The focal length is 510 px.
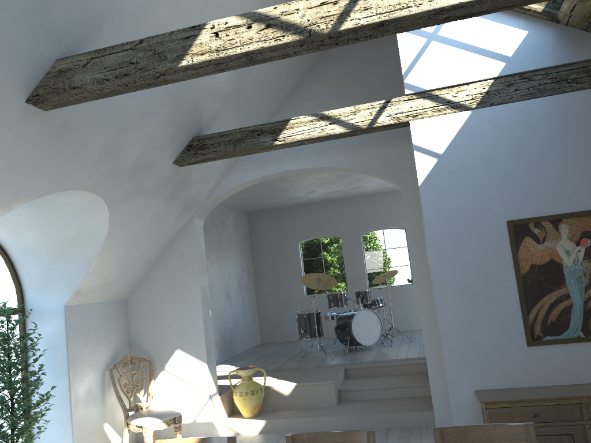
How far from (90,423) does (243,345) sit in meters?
4.91

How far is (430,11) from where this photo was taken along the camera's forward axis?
2.68m

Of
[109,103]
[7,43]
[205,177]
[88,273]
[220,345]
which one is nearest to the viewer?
[7,43]

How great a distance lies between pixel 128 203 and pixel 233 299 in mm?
5410

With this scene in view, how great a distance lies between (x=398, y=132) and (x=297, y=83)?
136 cm

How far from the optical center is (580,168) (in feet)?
13.9

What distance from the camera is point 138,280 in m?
6.44

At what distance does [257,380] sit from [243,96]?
13.1 feet

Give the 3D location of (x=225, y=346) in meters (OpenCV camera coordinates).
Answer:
(-1.29, 2.31, 9.40)

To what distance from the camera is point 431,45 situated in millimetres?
4606

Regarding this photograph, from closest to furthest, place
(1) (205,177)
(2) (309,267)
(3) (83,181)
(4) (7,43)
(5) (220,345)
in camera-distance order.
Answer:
1. (4) (7,43)
2. (3) (83,181)
3. (1) (205,177)
4. (5) (220,345)
5. (2) (309,267)

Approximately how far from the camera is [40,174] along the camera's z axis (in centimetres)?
378

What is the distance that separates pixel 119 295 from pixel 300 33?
14.9ft

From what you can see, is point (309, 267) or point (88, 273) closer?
point (88, 273)

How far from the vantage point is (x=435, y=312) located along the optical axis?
18.4 feet

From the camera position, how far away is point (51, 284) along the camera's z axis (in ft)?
17.8

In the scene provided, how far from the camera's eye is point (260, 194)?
943cm

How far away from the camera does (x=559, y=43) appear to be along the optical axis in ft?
14.3

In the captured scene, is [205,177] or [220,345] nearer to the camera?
[205,177]

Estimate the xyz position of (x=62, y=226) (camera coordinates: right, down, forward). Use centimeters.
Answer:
(-230, 5, 503)

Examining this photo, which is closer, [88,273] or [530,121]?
[530,121]

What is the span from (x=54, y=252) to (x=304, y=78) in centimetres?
345

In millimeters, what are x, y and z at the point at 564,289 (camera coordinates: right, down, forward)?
(2196, 553, 4175)
